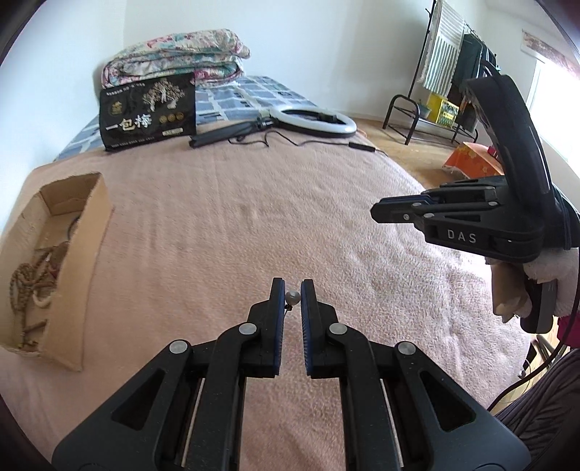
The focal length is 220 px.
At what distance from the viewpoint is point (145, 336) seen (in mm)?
159

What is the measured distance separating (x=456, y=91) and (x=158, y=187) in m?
2.582

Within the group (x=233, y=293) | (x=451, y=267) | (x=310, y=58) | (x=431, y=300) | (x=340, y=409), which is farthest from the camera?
(x=310, y=58)

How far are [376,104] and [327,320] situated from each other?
2.282 meters

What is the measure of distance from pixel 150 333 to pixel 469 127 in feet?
9.667

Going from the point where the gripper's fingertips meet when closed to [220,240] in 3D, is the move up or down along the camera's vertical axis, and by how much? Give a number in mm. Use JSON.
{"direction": "up", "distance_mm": 21}

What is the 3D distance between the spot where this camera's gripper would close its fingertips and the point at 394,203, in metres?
0.112

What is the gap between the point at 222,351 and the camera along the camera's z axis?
0.202 feet

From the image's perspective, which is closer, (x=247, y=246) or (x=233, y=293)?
(x=233, y=293)

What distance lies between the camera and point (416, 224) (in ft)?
0.510

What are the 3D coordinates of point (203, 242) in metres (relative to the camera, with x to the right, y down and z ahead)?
(-0.102, 0.016, 0.249)

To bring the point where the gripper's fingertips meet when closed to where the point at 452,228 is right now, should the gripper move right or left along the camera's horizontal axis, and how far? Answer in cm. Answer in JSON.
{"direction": "right", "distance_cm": 9.6}

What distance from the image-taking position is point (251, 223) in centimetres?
28.1

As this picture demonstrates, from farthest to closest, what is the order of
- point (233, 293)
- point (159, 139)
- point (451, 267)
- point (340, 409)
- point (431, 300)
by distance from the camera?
point (159, 139) > point (451, 267) > point (431, 300) > point (233, 293) > point (340, 409)

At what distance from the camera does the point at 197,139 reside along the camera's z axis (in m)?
0.395

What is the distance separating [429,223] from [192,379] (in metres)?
0.149

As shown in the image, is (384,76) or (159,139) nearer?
(159,139)

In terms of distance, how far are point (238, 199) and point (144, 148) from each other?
11.58 inches

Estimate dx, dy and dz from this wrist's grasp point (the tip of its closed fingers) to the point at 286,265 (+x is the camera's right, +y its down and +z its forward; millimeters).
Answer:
(-4, 5, 114)

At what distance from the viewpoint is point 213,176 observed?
344 mm

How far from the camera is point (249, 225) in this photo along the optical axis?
279 millimetres

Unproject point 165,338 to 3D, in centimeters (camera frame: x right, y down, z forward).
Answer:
(-11.5, 10.1, 16.3)

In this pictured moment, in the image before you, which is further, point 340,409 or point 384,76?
point 384,76

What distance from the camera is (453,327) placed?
207 mm

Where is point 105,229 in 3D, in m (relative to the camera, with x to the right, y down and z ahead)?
(-0.257, 0.001, 0.231)

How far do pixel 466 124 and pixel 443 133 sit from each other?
0.432 m

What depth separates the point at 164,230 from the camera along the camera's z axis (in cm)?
25.0
